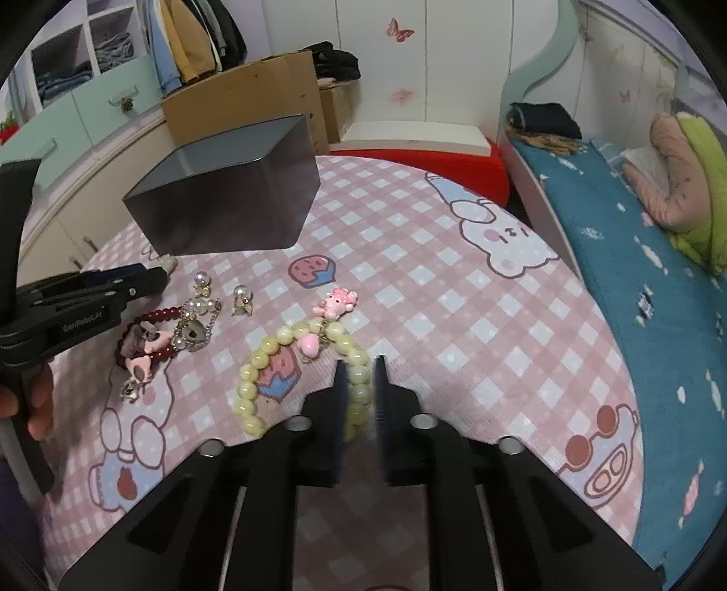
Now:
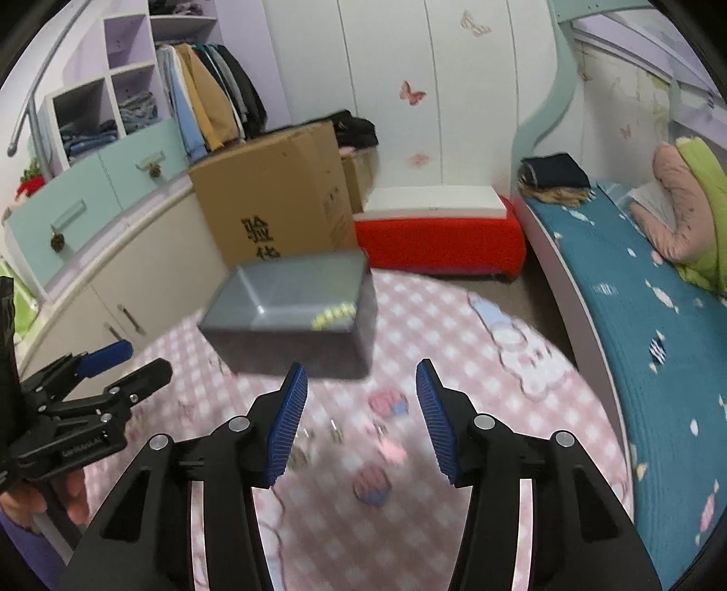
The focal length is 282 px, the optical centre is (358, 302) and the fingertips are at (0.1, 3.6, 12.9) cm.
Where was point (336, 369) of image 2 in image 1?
[260, 237]
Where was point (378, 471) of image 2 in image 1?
[285, 351]
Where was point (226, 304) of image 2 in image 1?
[158, 175]
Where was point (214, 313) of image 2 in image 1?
[144, 182]
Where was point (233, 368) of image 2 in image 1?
[158, 249]
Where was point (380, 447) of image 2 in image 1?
[292, 319]
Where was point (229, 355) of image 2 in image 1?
[152, 229]
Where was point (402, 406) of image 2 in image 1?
[328, 271]
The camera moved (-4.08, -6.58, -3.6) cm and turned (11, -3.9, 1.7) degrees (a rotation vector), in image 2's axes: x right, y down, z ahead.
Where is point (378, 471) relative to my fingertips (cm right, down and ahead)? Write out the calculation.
Match in image 1: (285, 351)
Lens distortion: large, but it mostly cancels out here
Without the rotation = (285, 351) rotated by (-11, 3.9, -1.7) degrees = (304, 410)
Parallax in x = 304 - 378 = -74 px
Pixels from centre = 304 - 358 = -54 px
Depth = (focal length * move right - pixels from centre * move ahead) / parallax = (282 * (-4.08) - (-54) * (-3.6)) / (-74) = (-1150.56 - 194.4) / (-74) = -1344.96 / (-74) = 18.2 cm
Right of the camera ≈ 1.5 cm
Down from the camera ≈ 12.5 cm
From the fingertips = (right, down, depth) - fingertips = (1.5, 12.5, 18.2) - (0.1, 3.6, 12.9) = (1.4, 8.9, 5.3) cm
Would closing now pinch that exact spot? no
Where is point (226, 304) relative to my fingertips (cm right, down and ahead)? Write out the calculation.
Match in image 1: (158, 175)
Lens distortion: too large to triangulate
Depth by eye ≈ 25.8 cm
Right of the camera ≈ -13.1 cm
Down from the camera ≈ 0.2 cm
From the fingertips = (right, down, depth) - fingertips = (-13.1, 0.2, 25.8) - (0.1, 3.6, 12.9) = (-13.2, -3.4, 12.9) cm
Would closing now pinch that exact spot? no
